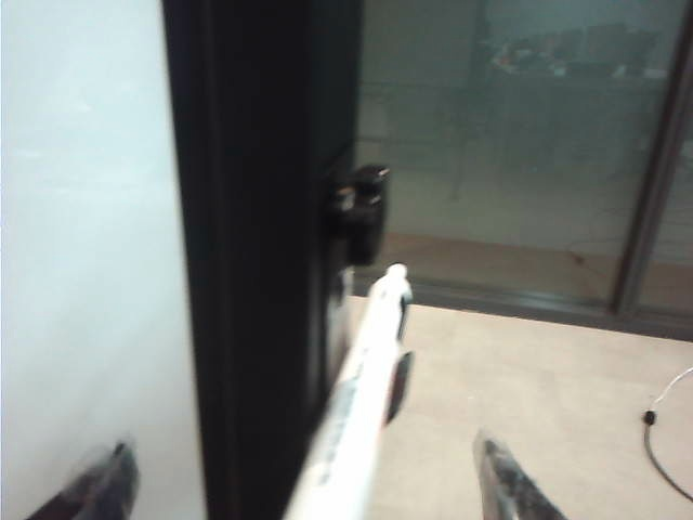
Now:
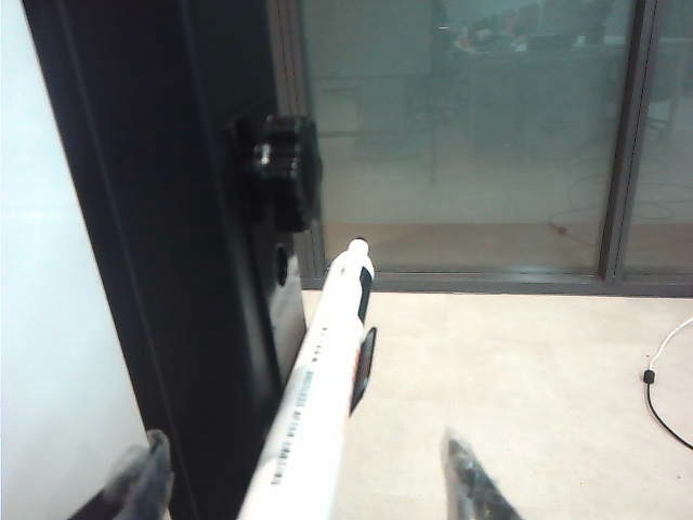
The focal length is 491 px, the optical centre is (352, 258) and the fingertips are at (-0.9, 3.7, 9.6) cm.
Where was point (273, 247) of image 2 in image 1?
[335, 274]
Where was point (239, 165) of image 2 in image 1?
[325, 206]
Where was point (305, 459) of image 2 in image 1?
[346, 466]
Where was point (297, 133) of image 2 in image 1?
[376, 185]
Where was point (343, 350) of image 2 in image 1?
[381, 371]
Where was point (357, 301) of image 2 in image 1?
[396, 326]
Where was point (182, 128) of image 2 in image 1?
[289, 176]
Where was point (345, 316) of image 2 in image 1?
[385, 340]
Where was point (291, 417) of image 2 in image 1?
[335, 428]
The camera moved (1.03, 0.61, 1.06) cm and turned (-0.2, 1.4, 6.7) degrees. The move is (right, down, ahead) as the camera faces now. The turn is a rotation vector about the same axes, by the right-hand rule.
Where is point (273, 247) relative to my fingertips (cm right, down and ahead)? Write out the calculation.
Same point in image 1: (335, 274)
Lens distortion: small
Corrected for the turn = (335, 274) rotated by (0.2, -1.4, -6.7) degrees = (325, 275)
Parallax in x = 325 - 273 = 52 px
Pixels from centre = 325 - 352 = -27 px
Depth = (focal length * move right - pixels from centre * move ahead) / parallax = (491 * 1.03 - (-27) * 1.06) / 52 = (505.73 - (-28.62)) / 52 = 534.35 / 52 = 10.3 cm
Right of the camera = (x - centre x) * depth / focal length = (273 - 352) * 10.3 / 491 = -1.7 cm
Down from the camera = (y - centre y) * depth / focal length = (247 - 258) * 10.3 / 491 = -0.2 cm
From the fingertips = (right, down, depth) - fingertips = (-1.7, -0.2, 10.3) - (-0.9, 3.7, 9.6) = (-0.8, -3.9, 0.7) cm
Between the fingers? no
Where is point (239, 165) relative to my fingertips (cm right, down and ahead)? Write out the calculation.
Same point in image 1: (325, 206)
Lens distortion: small
Corrected for the turn = (325, 206) rotated by (0.2, -1.4, -6.7) degrees = (307, 208)
Parallax in x = 307 - 239 = 68 px
Pixels from centre = 307 - 352 = -45 px
Depth = (focal length * move right - pixels from centre * move ahead) / parallax = (491 * 1.03 - (-45) * 1.06) / 68 = (505.73 - (-47.7)) / 68 = 553.43 / 68 = 8.1 cm
Right of the camera = (x - centre x) * depth / focal length = (239 - 352) * 8.1 / 491 = -1.9 cm
Down from the camera = (y - centre y) * depth / focal length = (165 - 258) * 8.1 / 491 = -1.5 cm
From the fingertips = (right, down, depth) - fingertips = (-1.9, -1.5, 8.1) - (-0.9, 3.7, 9.6) = (-1.0, -5.2, -1.5) cm
Between the fingers? no
